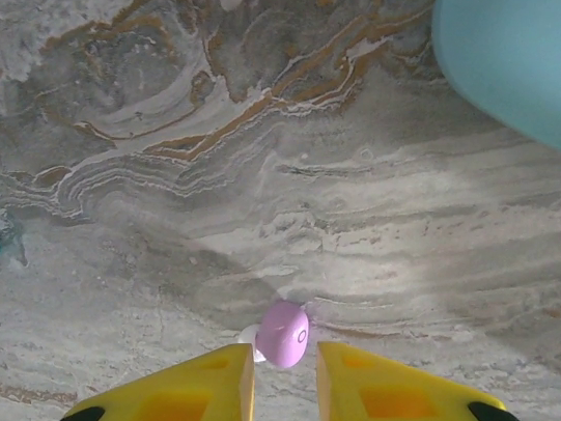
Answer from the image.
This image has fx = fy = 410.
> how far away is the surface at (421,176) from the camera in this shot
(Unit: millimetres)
Approximately 111 millimetres.
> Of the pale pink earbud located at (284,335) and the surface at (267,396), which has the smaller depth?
The pale pink earbud located at (284,335).
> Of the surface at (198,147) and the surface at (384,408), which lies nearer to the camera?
The surface at (384,408).
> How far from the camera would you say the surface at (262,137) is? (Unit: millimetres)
Approximately 117 millimetres.
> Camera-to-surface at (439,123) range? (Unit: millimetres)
Approximately 105 millimetres.
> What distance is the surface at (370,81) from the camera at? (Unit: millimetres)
Approximately 105 millimetres.
